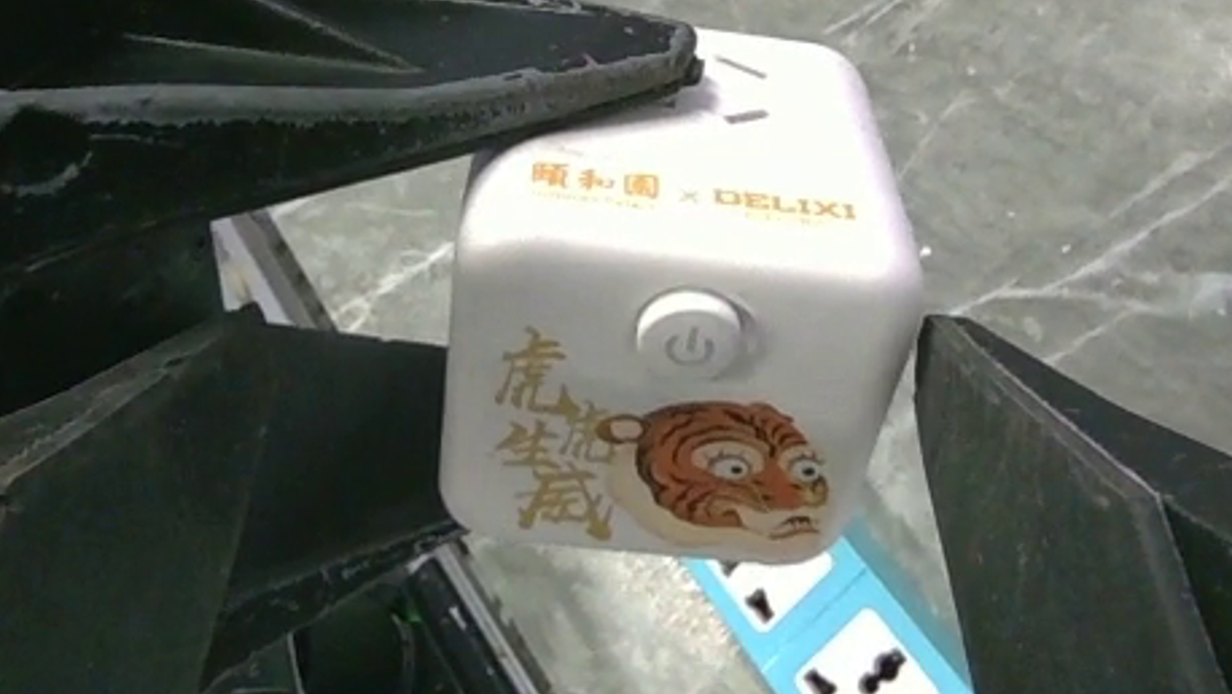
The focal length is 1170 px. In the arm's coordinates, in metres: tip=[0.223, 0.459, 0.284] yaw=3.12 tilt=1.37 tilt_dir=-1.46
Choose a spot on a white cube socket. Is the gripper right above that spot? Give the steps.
White cube socket: pixel (687, 251)
Going straight down, the gripper lands at: (594, 340)
Offset right in the picture ≈ 0.020 m
Offset up in the picture ≈ 0.003 m
Picture right, in the arm's axes = (cos(yaw), sin(yaw)) = (cos(3.12), sin(3.12)) = (-1.000, 0.022)
Picture up, in the arm's axes = (-sin(yaw), cos(yaw)) = (-0.022, -1.000)
Move = offset right × picture right + offset up × picture up = 0.020 × (-1.000, 0.022) + 0.003 × (-0.022, -1.000) = (-0.020, -0.003) m
Goal = tip + move = (0.223, 0.459) + (-0.020, -0.003) = (0.203, 0.456) m
Length of the move = √((-0.020)² + (-0.003)²) = 0.02022 m
Lined up (within 0.02 m)? 0.02022 ≥ 0.02, so no
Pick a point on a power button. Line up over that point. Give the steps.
Power button: pixel (687, 326)
Going straight down, the gripper lands at: (594, 340)
Offset right in the picture ≈ 0.017 m
Offset up in the picture ≈ -0.004 m
Picture right, in the arm's axes = (cos(yaw), sin(yaw)) = (cos(3.12), sin(3.12)) = (-1.000, 0.022)
Picture up, in the arm's axes = (-sin(yaw), cos(yaw)) = (-0.022, -1.000)
Move = offset right × picture right + offset up × picture up = 0.017 × (-1.000, 0.022) + (-0.004) × (-0.022, -1.000) = (-0.017, 0.004) m
Goal = tip + move = (0.223, 0.459) + (-0.017, 0.004) = (0.206, 0.463) m
Length of the move = √((-0.017)² + 0.004²) = 0.017 m
Lined up before the move (within 0.02 m)? 0.017 < 0.02, so yes
